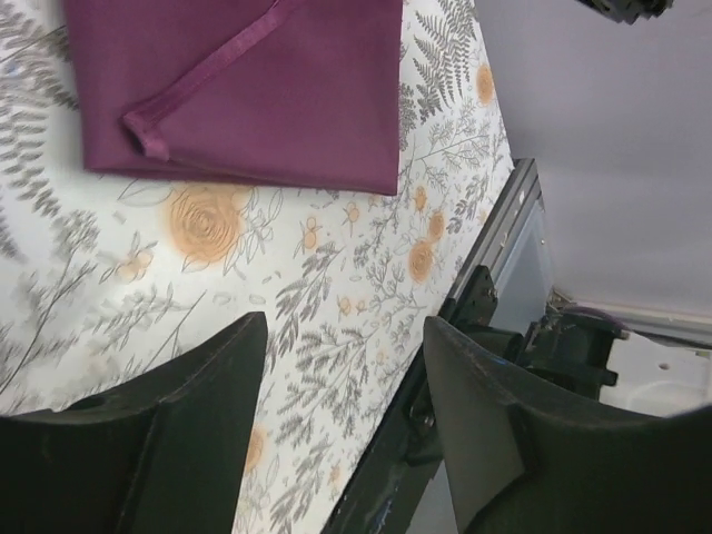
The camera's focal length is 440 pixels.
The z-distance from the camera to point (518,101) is 523 millimetres.
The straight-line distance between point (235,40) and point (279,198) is 88 millimetres.
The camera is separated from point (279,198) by 266 millimetres.
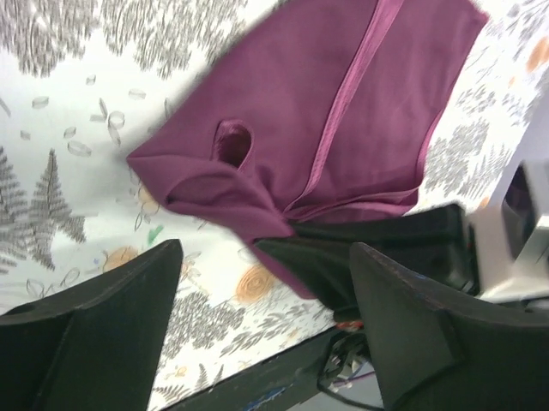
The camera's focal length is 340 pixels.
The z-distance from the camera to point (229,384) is 319 millimetres.
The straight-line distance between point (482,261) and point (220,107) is 170 millimetres.
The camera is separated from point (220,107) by 176 millimetres.
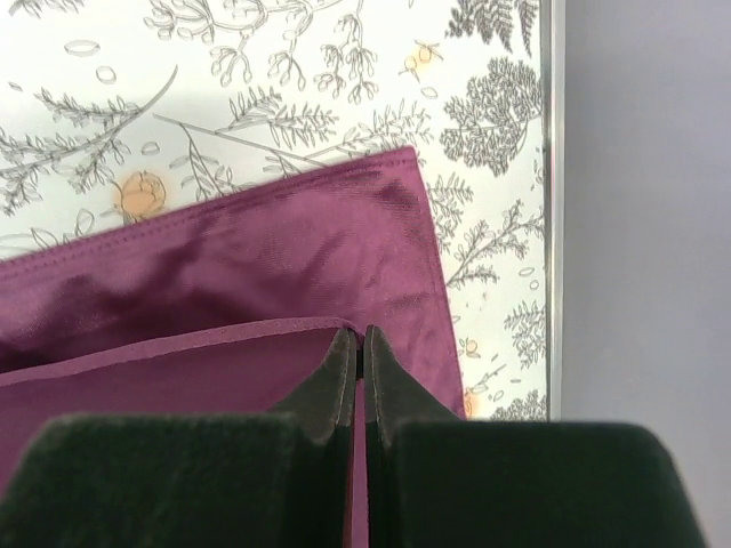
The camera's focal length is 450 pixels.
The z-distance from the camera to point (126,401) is 207 millimetres.
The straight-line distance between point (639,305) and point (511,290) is 78 millimetres.
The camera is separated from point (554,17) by 243 millimetres.
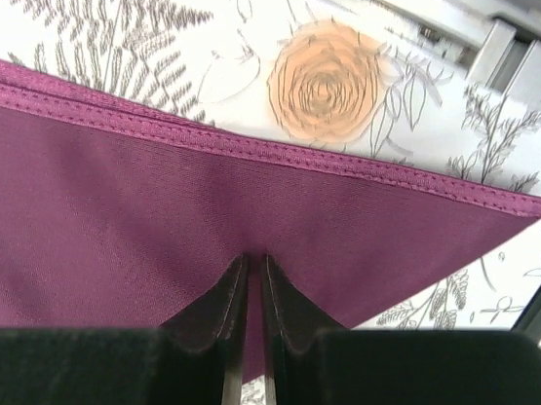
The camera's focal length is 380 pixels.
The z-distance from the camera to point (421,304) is 165 millimetres.
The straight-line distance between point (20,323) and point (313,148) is 139 millimetres.
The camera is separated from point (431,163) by 148 millimetres.
